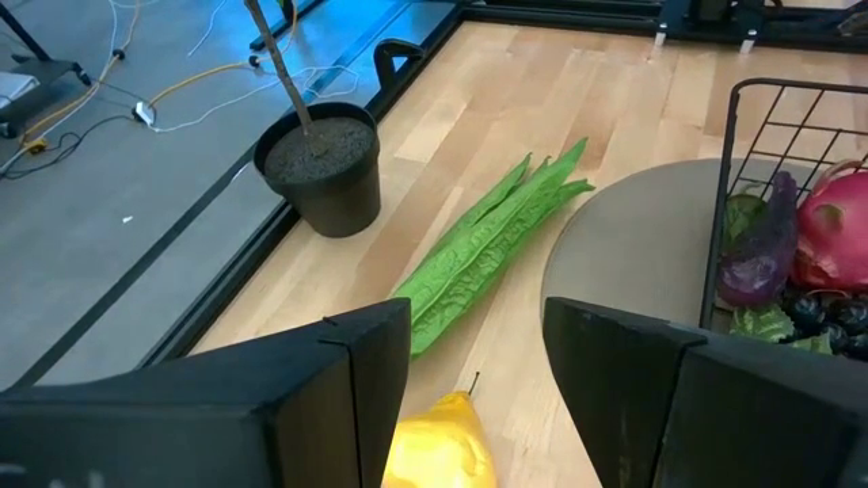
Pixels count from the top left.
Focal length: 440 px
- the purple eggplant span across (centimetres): 3.9
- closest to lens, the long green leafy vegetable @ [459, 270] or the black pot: long green leafy vegetable
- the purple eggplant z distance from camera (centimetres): 31.5
